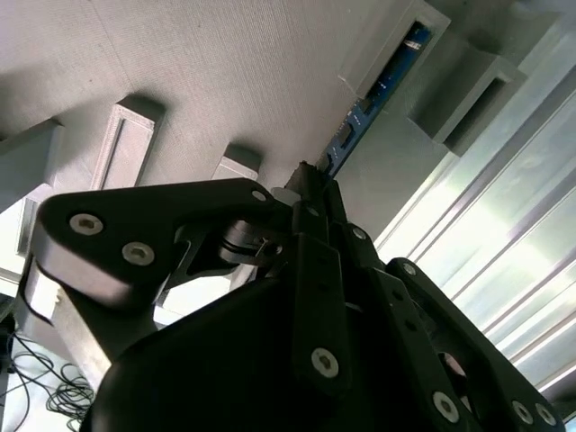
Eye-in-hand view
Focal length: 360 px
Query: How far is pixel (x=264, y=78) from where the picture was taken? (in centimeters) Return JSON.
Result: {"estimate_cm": 14.5}
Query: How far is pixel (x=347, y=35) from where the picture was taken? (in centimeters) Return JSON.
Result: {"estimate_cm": 13.7}
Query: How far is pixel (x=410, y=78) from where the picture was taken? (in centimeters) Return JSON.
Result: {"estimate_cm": 14.4}
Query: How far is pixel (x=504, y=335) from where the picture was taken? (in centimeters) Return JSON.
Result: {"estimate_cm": 23.2}
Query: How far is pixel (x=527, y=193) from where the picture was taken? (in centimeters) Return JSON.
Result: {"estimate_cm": 17.8}
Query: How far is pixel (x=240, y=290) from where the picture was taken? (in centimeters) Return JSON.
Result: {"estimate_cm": 8.4}
